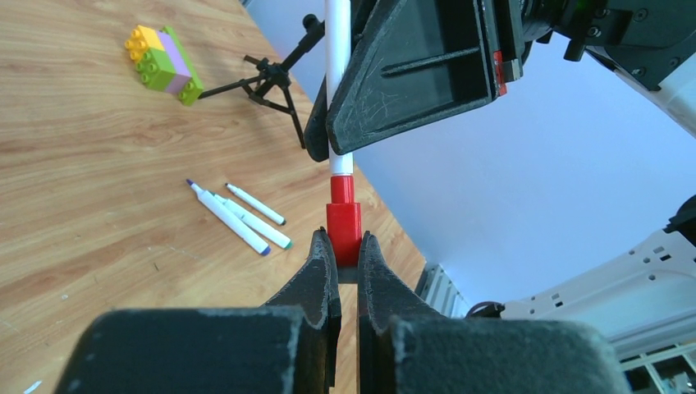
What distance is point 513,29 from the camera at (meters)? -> roughly 0.154 meters
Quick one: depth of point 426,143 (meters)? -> roughly 0.711 meters
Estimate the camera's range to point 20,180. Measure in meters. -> roughly 0.248 meters
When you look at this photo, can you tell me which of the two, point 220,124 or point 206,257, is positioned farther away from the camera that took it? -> point 220,124
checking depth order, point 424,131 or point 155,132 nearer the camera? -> point 155,132
